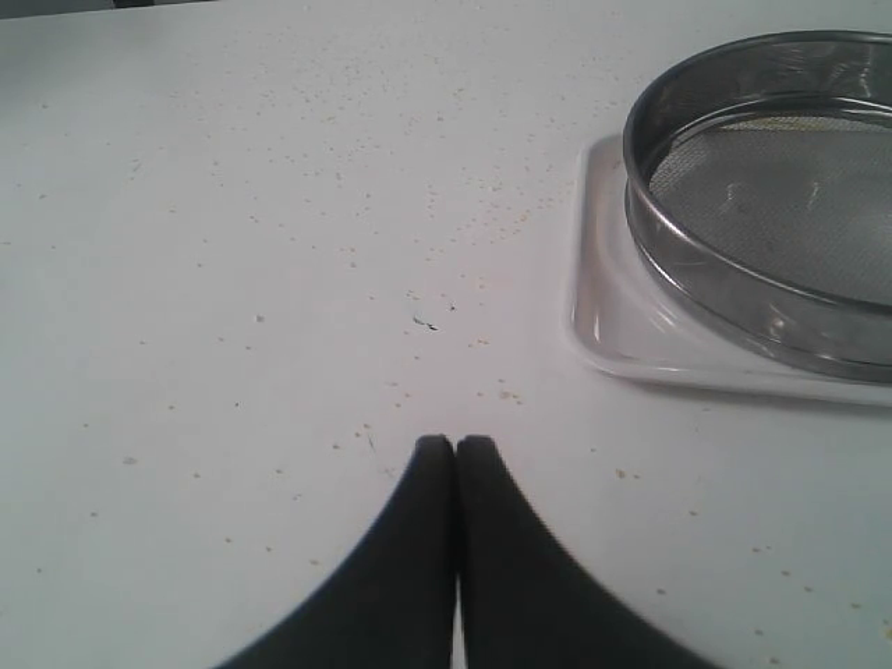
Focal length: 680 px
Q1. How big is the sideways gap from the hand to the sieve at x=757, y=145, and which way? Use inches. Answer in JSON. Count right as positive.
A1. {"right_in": 7.0}

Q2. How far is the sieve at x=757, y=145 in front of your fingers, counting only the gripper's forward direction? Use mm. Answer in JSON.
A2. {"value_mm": 303}

